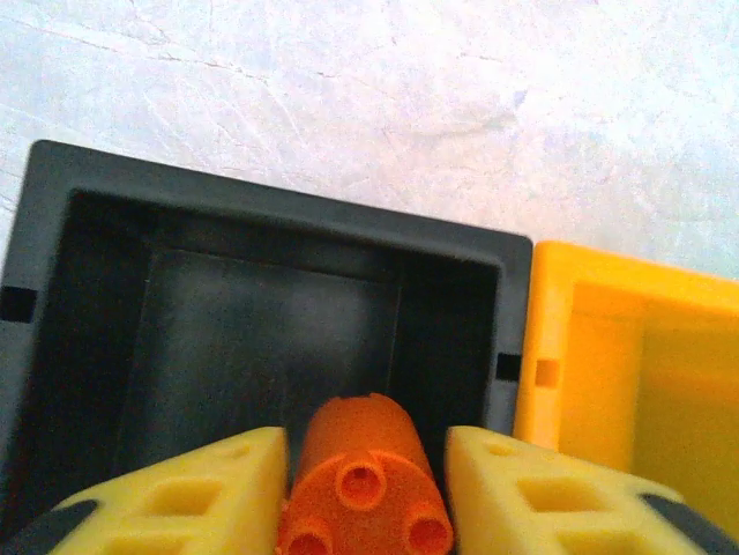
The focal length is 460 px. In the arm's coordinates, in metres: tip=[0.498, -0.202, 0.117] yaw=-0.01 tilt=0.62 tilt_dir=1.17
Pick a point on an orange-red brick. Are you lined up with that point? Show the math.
Orange-red brick: at (364, 480)
Going straight down, the gripper lands at: (366, 450)
Offset right in the picture ~ -0.002 m
Offset up in the picture ~ -0.004 m
Picture right, in the arm's axes = (cos(yaw), sin(yaw)) = (cos(-0.01), sin(-0.01)) = (1.000, -0.010)
Picture up, in the arm's axes = (-sin(yaw), cos(yaw)) = (0.010, 1.000)
Move = offset right * picture right + offset up * picture up = -0.002 * (1.000, -0.010) + (-0.004) * (0.010, 1.000) = (-0.002, -0.004) m
Goal = tip + move = (0.498, -0.202) + (-0.002, -0.004) = (0.496, -0.206) m
Length of the move = sqrt((-0.002)**2 + (-0.004)**2) = 0.004 m
Lined up (within 0.02 m)? 0.004 < 0.02, so yes
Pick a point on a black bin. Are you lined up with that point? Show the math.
Black bin: at (69, 231)
Going straight down, the gripper lands at: (366, 450)
Offset right in the picture ~ -0.061 m
Offset up in the picture ~ 0.046 m
Picture right, in the arm's axes = (cos(yaw), sin(yaw)) = (cos(-0.01), sin(-0.01)) = (1.000, -0.010)
Picture up, in the arm's axes = (-sin(yaw), cos(yaw)) = (0.010, 1.000)
Move = offset right * picture right + offset up * picture up = -0.061 * (1.000, -0.010) + 0.046 * (0.010, 1.000) = (-0.061, 0.047) m
Goal = tip + move = (0.498, -0.202) + (-0.061, 0.047) = (0.437, -0.155) m
Length of the move = sqrt((-0.061)**2 + 0.047**2) = 0.077 m
Lined up (within 0.02 m)? 0.077 >= 0.02, so no
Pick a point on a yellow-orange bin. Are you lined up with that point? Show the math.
Yellow-orange bin: at (601, 347)
Going straight down, the gripper lands at: (366, 450)
Offset right in the picture ~ 0.135 m
Offset up in the picture ~ 0.015 m
Picture right, in the arm's axes = (cos(yaw), sin(yaw)) = (cos(-0.01), sin(-0.01)) = (1.000, -0.010)
Picture up, in the arm's axes = (-sin(yaw), cos(yaw)) = (0.010, 1.000)
Move = offset right * picture right + offset up * picture up = 0.135 * (1.000, -0.010) + 0.015 * (0.010, 1.000) = (0.135, 0.014) m
Goal = tip + move = (0.498, -0.202) + (0.135, 0.014) = (0.633, -0.188) m
Length of the move = sqrt(0.135**2 + 0.014**2) = 0.136 m
Lined up (within 0.02 m)? 0.136 >= 0.02, so no
